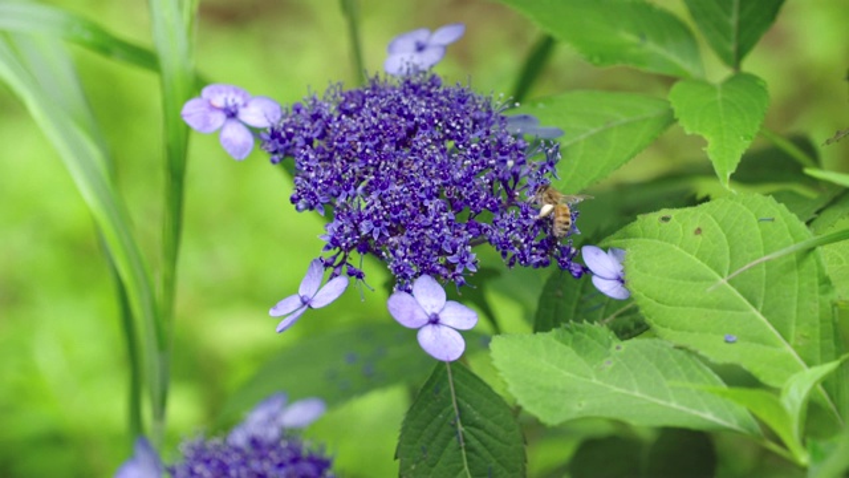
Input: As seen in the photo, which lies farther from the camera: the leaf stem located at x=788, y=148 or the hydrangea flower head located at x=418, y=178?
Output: The leaf stem.
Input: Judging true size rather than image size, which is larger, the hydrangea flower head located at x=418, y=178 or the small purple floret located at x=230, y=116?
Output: The hydrangea flower head.
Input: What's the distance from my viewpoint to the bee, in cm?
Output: Around 34.5 cm.
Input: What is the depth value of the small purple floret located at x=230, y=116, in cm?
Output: Around 38.2 cm.
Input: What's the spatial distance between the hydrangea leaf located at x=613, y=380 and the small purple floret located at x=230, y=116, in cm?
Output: Around 12.5 cm.
